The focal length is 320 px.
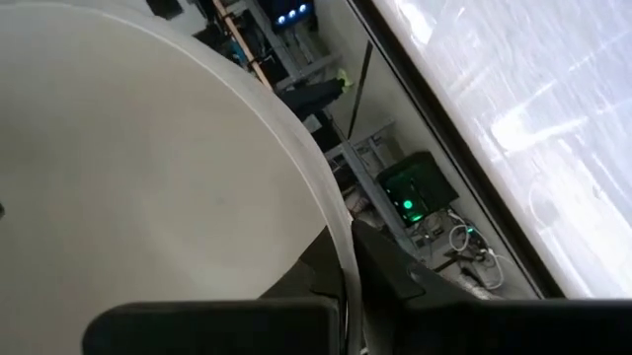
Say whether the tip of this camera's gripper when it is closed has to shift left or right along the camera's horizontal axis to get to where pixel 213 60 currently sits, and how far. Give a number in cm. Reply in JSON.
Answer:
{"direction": "left", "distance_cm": 3.7}

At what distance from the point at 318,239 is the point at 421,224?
2.67 metres

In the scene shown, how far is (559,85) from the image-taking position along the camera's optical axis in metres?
0.25

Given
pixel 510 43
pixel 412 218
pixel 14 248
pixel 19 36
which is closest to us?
pixel 19 36

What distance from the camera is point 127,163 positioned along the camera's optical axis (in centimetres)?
13.1

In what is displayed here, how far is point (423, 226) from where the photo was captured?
2.62 m

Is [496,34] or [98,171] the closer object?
[98,171]

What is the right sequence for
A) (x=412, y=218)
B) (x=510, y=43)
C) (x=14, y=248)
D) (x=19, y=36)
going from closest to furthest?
(x=19, y=36), (x=14, y=248), (x=510, y=43), (x=412, y=218)

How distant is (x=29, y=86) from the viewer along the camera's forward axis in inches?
4.23

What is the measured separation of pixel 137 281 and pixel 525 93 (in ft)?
1.08

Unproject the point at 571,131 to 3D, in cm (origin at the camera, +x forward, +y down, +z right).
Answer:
(25.9, -4.0, 20.6)

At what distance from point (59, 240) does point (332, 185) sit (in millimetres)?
126

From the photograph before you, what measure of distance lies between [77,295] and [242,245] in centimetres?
7.7

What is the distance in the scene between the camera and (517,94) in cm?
29.8

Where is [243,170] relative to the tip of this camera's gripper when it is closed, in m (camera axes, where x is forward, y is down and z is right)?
(0.010, -0.023, -0.038)

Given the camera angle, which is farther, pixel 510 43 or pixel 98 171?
pixel 510 43

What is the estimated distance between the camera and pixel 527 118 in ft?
0.99

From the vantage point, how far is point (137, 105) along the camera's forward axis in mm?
116

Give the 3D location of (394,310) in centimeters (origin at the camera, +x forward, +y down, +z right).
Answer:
(6.1, 2.5, 1.4)

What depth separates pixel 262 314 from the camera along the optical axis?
0.114ft

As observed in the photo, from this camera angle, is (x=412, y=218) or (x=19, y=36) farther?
(x=412, y=218)

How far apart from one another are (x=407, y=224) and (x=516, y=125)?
7.348 ft

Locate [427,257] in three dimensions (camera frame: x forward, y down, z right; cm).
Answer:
(278.0, 67.2, 93.9)

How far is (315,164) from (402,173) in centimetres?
243.7

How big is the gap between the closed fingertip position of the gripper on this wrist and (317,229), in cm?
1.1

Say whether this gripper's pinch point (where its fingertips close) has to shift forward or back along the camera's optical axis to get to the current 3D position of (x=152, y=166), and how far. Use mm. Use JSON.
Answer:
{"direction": "forward", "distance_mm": 22}

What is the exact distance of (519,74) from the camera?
0.28 m
